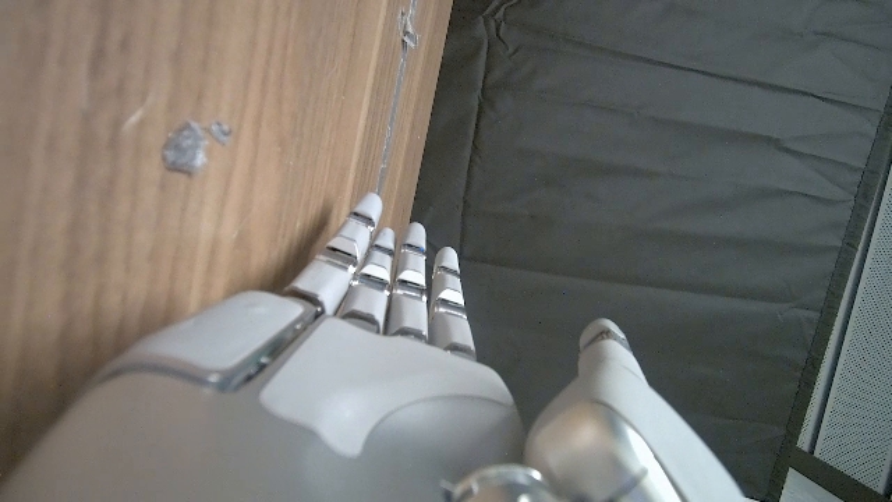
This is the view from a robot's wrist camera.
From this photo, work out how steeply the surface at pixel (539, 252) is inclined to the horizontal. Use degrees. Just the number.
88
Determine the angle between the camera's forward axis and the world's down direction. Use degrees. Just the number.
90
